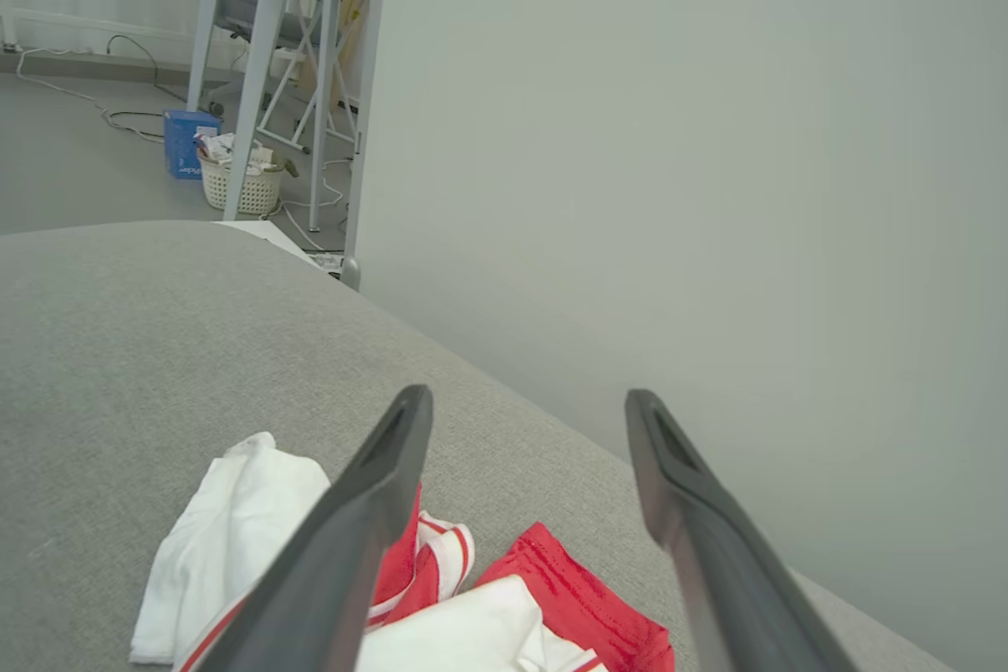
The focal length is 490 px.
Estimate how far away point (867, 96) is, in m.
0.395
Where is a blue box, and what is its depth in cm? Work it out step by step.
Pixel: (187, 125)
Edge pixels: (191, 112), (191, 179)
Apparent size = 179 - 112 = 67 px
True size: about 20.7 cm
Depth = focal length * true size / apparent size = 490 * 20.7 / 67 = 151.4 cm
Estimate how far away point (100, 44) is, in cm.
227.4
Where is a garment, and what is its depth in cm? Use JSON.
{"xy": [588, 616], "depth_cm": 26.3}
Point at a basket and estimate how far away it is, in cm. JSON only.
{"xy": [261, 187], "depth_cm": 145.4}
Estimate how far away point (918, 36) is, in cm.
36.4
